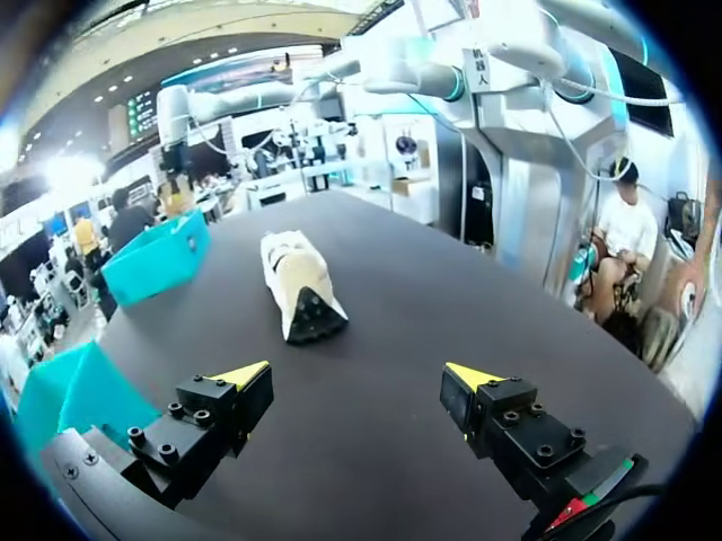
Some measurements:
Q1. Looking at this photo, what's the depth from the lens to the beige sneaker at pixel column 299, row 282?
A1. roughly 27.4 cm

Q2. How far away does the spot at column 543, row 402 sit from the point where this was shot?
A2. roughly 17.6 cm

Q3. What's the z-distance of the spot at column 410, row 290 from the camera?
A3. roughly 39.2 cm

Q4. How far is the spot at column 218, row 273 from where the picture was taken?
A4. roughly 53.7 cm

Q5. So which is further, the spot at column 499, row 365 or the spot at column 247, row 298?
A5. the spot at column 247, row 298

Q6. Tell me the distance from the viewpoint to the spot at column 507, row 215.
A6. roughly 64.5 cm

